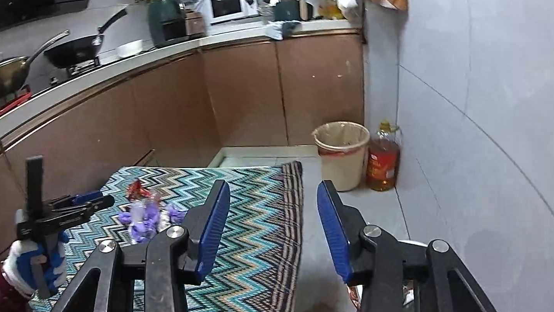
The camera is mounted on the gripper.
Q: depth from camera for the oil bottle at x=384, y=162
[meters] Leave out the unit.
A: 1.03
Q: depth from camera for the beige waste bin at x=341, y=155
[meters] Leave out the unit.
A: 1.03
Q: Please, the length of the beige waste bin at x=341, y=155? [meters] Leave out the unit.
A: 0.37
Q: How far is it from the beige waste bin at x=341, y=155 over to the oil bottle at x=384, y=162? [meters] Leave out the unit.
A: 0.22
